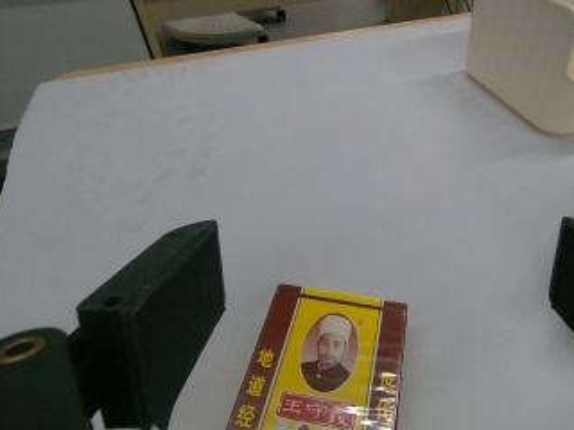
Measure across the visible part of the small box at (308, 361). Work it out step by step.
Real size ~ 5.8 cm
Opposite edges: (251, 356), (401, 370)
Apparent size = sqrt((401 - 251)**2 + (370 - 356)**2) = 151 px
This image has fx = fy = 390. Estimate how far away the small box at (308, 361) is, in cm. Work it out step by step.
Distance = focal length * real size / apparent size = 390 * 5.8 / 151 = 15.0 cm
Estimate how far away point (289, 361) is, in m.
0.152
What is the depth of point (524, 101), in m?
0.302
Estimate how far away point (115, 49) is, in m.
1.205
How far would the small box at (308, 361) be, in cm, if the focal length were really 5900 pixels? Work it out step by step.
Distance = focal length * real size / apparent size = 5900 * 5.8 / 151 = 226.6 cm
